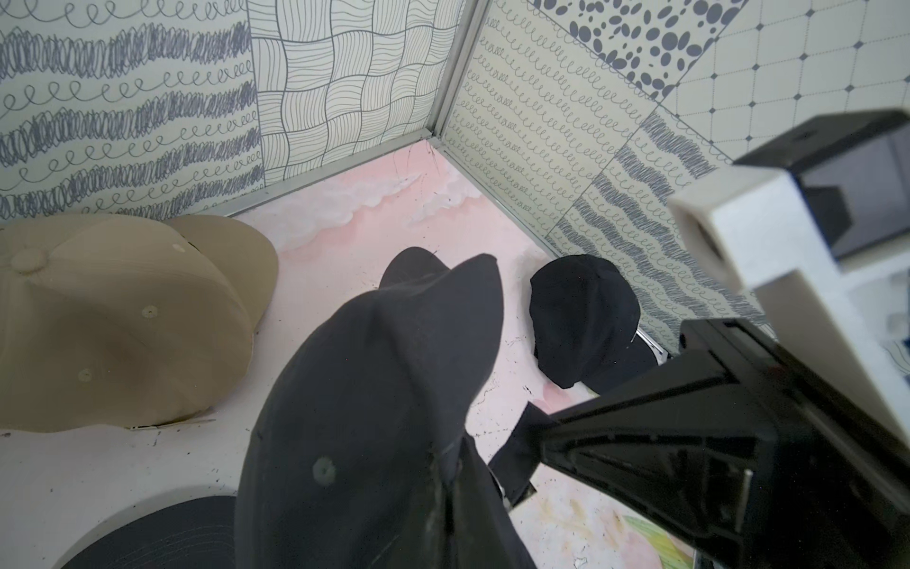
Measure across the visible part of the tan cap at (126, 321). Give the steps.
Actual size ≈ 15.9 cm
Endpoints: (126, 215), (126, 426)
Size in the image = 426 - 215 = 211 px
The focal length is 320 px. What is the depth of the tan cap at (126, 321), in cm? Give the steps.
Distance from the camera = focal length · actual size / size in the image = 320 · 15.9 / 211 = 24.1 cm
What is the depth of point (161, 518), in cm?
24.7
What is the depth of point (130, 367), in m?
0.246
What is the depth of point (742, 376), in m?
0.123
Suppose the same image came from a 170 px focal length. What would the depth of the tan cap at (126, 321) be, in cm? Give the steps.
Distance from the camera = focal length · actual size / size in the image = 170 · 15.9 / 211 = 12.8 cm
